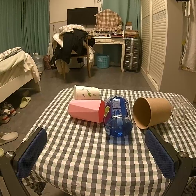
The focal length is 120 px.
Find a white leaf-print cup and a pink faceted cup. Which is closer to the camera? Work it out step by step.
White leaf-print cup: at (86, 92), depth ≈ 39.1 cm
Pink faceted cup: at (86, 110), depth ≈ 31.5 cm
Compare the depths: 31.5 < 39.1
Closer to the camera: pink faceted cup
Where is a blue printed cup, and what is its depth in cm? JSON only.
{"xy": [118, 115], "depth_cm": 26.3}
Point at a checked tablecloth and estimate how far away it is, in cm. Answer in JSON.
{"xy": [96, 156], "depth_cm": 23.5}
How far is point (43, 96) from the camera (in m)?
1.550
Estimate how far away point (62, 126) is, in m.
0.319
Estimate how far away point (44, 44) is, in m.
2.930
